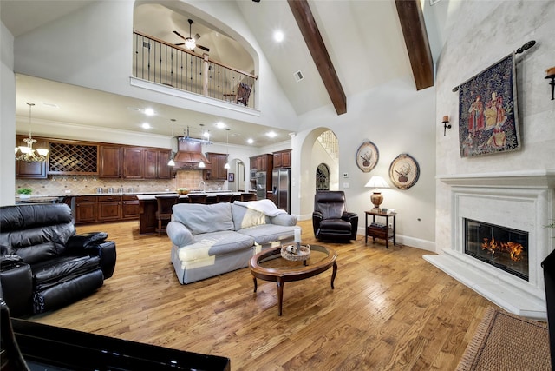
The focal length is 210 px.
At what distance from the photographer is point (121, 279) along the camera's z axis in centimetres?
255

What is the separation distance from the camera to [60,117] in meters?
5.01

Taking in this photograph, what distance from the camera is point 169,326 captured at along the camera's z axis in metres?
1.76

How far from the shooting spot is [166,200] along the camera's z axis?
4.74 m

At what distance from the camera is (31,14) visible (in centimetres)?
274

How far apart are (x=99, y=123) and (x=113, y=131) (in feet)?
1.94

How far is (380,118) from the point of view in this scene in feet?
14.5

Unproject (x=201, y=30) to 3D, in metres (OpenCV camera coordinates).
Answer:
(-2.29, -4.65, 6.19)

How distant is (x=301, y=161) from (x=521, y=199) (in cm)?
458

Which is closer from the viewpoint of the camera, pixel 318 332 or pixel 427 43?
pixel 318 332

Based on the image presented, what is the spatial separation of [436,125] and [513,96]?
1347mm

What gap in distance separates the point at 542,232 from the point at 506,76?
5.62ft

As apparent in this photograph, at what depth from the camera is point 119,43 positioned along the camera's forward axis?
140 inches

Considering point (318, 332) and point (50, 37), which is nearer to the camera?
point (318, 332)

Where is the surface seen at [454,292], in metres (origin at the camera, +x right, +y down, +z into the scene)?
(2.01, 1.21, 2.32)

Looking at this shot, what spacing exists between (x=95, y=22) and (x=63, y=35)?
522 mm

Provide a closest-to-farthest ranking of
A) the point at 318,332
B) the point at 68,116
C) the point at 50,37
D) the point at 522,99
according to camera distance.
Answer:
the point at 318,332 → the point at 522,99 → the point at 50,37 → the point at 68,116

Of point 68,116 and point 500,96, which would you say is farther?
point 68,116

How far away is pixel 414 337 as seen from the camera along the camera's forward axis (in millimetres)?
1662

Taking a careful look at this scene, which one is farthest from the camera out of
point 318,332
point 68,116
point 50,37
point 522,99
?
point 68,116

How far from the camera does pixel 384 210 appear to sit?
404 centimetres

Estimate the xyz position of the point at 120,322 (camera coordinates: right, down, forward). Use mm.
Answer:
(-1370, 1199, 1799)

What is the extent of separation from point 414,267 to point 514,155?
180 centimetres
